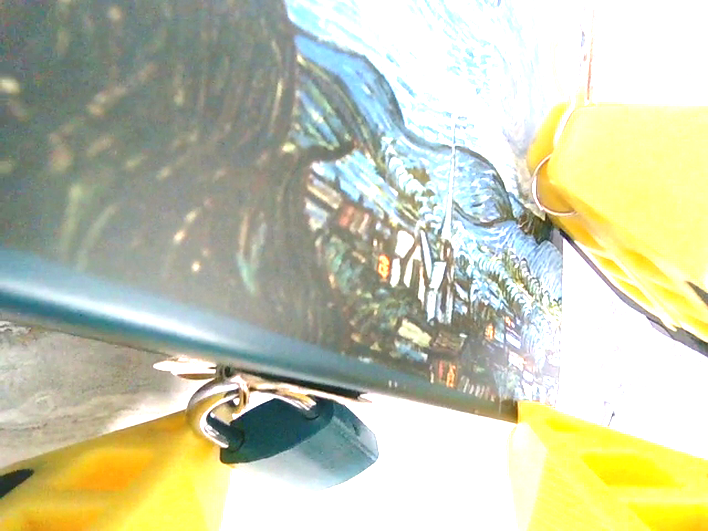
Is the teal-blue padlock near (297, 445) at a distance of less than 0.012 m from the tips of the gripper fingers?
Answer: no
